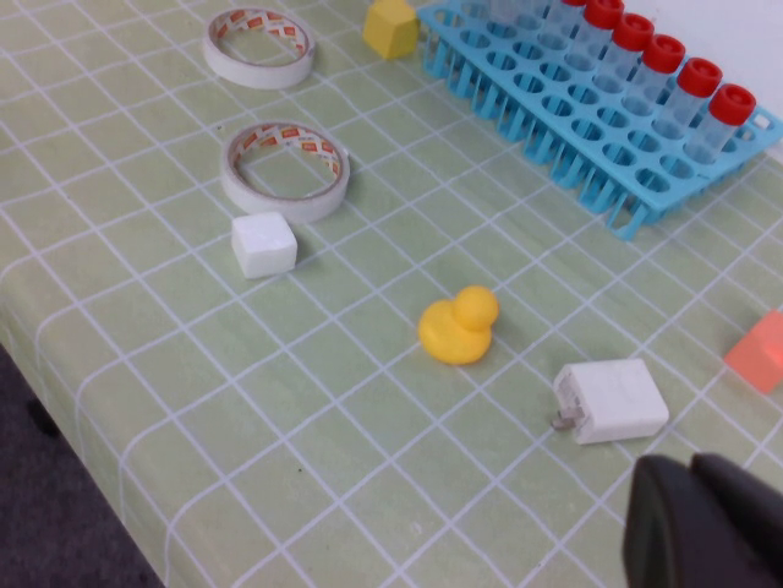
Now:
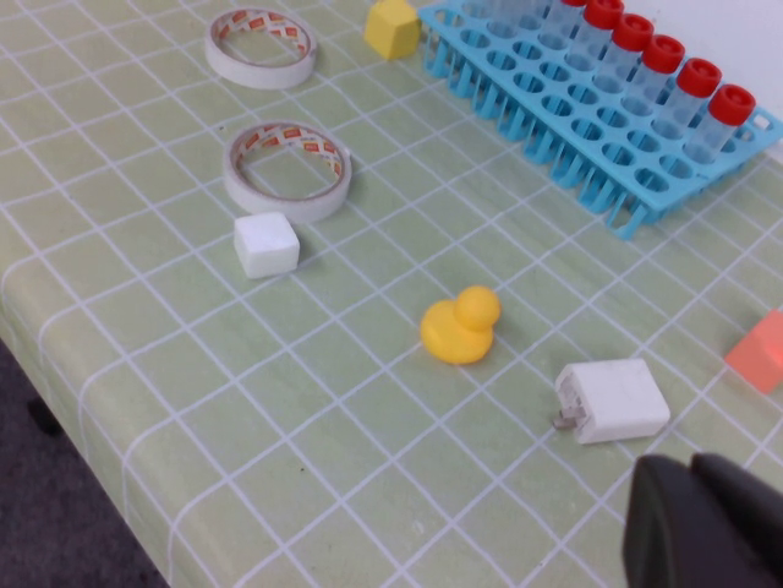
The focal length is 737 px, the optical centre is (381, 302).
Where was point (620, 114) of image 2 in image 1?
[621, 114]
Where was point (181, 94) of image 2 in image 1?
[179, 94]
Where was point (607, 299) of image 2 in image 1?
[606, 299]
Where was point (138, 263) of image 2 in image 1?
[136, 264]
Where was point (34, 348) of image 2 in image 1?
[31, 348]
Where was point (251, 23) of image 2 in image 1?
[249, 23]
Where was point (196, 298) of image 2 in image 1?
[193, 298]
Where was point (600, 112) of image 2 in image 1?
[600, 112]
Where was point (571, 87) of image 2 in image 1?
[572, 87]
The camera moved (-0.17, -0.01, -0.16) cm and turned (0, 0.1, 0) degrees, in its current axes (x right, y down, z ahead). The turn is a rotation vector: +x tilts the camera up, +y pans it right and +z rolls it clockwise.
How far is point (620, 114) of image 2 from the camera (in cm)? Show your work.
In image 1: (621, 114)
Lens distortion: small
Without the rotation = (621, 114) rotated by (0, -0.1, 0) degrees = (620, 114)
Parallax in x = 620 - 620 = 0 px, too small to triangulate
Depth by eye ≈ 60.0 cm
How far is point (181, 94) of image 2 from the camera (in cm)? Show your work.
In image 1: (179, 94)
Lens distortion: small
Without the rotation = (179, 94) rotated by (0, -0.1, 0) degrees = (178, 94)
Parallax in x = 178 - 181 = -3 px, too small to triangulate
Depth by eye ≈ 58.5 cm
